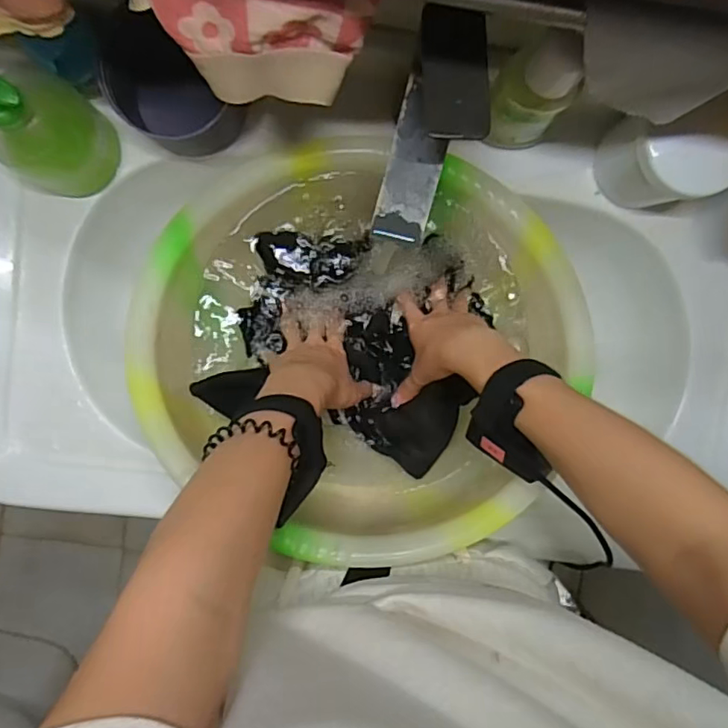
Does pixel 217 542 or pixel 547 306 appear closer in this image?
pixel 217 542

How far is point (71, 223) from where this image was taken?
1.752 feet

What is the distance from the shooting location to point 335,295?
21.64 inches

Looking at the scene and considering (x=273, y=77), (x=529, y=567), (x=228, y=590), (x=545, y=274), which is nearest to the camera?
(x=228, y=590)

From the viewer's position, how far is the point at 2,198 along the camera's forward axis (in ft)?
1.71

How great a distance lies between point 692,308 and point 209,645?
55.1 centimetres

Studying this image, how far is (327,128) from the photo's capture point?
1.730 ft

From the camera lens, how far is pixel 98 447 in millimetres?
564

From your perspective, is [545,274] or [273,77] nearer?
[273,77]

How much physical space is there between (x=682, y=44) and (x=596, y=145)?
0.769ft

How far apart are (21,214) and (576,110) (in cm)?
53.3

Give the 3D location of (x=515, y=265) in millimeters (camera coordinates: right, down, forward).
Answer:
(149, -95, 551)

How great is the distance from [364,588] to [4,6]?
0.42m

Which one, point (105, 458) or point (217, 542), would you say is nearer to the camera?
point (217, 542)

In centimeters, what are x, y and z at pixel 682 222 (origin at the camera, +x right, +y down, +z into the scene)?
(31.0, -13.7, 54.8)

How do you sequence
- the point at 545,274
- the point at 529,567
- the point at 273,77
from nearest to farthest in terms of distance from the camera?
the point at 273,77 < the point at 529,567 < the point at 545,274

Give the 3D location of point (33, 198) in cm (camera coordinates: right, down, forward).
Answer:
(-30.2, -15.0, 52.4)

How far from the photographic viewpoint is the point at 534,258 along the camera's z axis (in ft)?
1.74

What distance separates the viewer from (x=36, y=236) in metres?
0.54

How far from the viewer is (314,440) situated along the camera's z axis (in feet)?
1.32

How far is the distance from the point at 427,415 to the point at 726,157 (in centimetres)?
33.4

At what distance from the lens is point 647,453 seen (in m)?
0.32

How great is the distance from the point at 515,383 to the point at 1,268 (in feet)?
1.57
